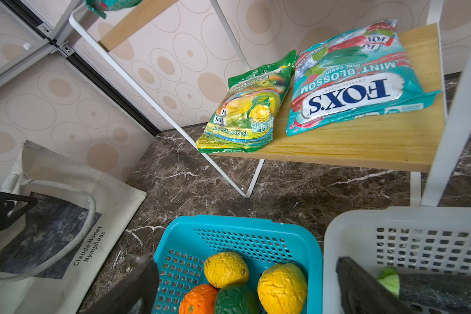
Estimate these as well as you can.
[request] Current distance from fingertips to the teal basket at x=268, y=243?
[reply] 17.9 centimetres.
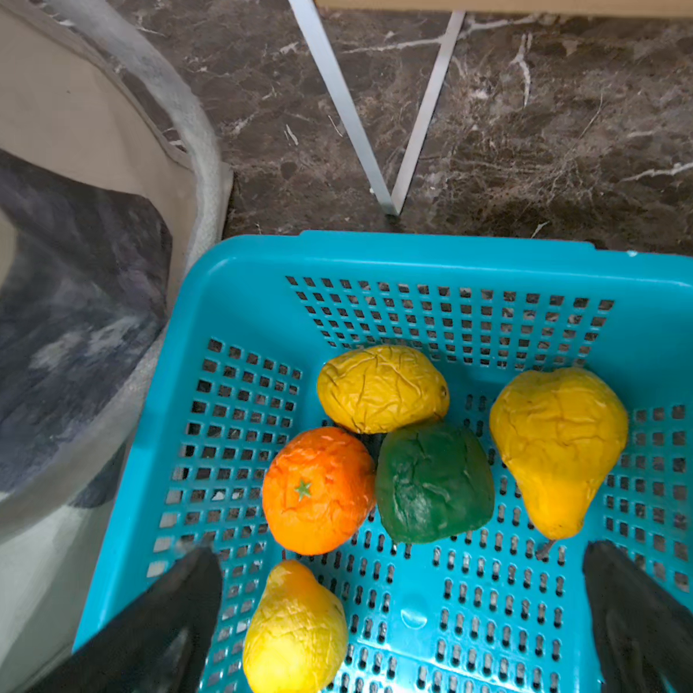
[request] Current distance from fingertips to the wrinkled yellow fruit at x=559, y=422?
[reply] 12.0 centimetres.
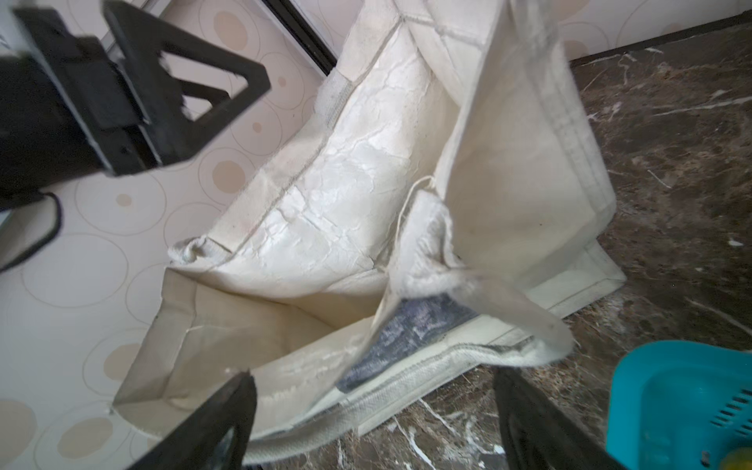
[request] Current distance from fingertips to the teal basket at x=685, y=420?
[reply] 24.2 centimetres.
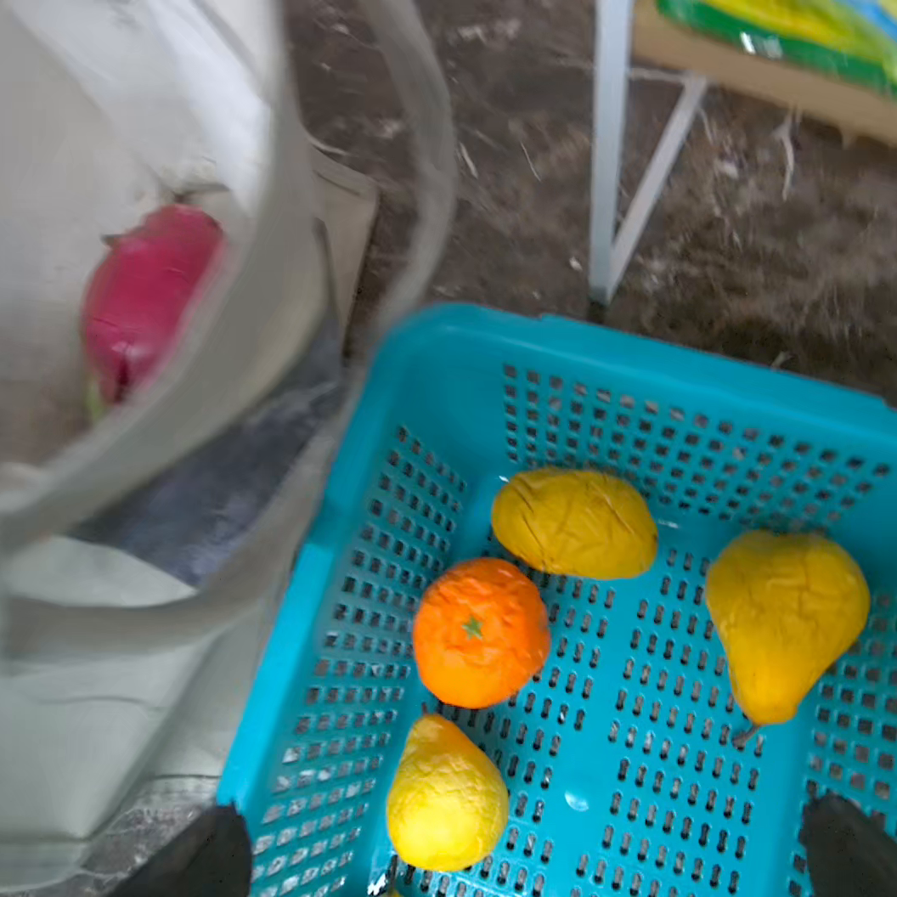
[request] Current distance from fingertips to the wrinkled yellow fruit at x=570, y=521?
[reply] 17.8 centimetres.
